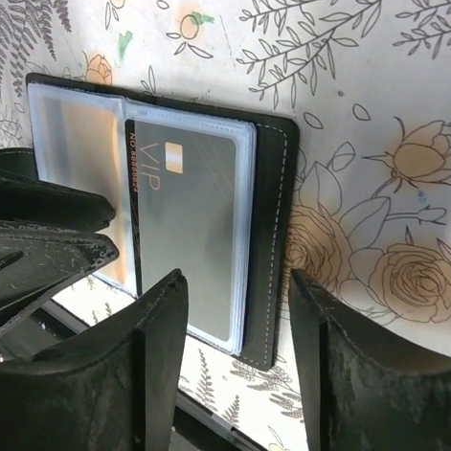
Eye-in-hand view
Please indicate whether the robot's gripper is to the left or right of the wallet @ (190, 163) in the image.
Right.
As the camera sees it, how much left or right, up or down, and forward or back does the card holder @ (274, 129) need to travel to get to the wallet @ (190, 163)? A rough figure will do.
3 centimetres to the left, 1 centimetre down, 2 centimetres forward.
